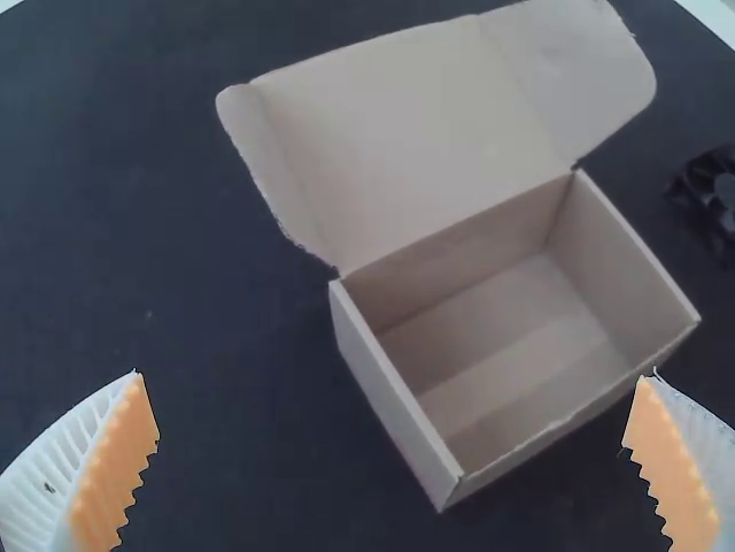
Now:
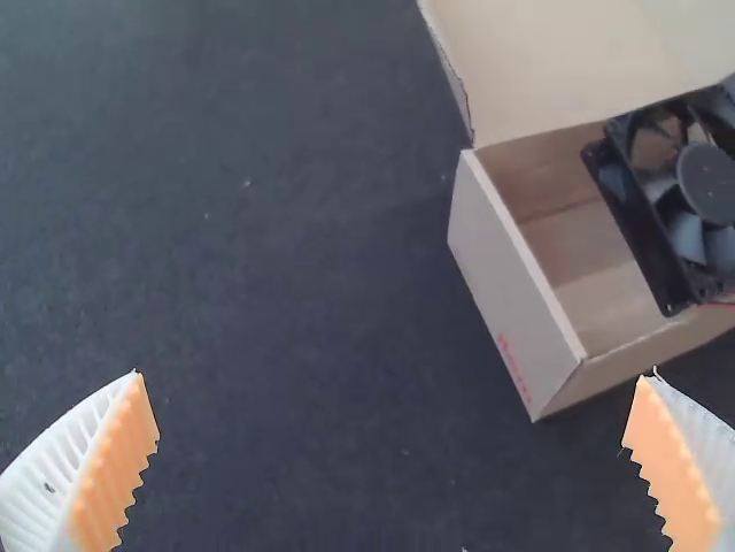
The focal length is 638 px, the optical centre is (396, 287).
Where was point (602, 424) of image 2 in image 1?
[507, 504]
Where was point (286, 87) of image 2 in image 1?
[172, 204]
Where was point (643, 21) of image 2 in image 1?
[511, 90]
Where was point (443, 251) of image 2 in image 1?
[335, 358]
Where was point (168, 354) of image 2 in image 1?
hidden
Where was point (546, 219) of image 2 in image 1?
[433, 308]
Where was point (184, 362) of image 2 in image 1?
hidden
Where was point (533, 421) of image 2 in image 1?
[438, 511]
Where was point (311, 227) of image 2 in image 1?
[211, 350]
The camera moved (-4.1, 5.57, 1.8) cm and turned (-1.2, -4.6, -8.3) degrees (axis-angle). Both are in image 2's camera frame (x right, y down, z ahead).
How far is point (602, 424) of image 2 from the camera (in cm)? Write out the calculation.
Same point in image 1: (507, 504)
Lens distortion: too large to triangulate
Estimated depth: about 34.1 cm
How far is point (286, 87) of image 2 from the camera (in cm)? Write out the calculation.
Same point in image 1: (172, 204)
Lens distortion: too large to triangulate
Estimated depth: about 45.8 cm
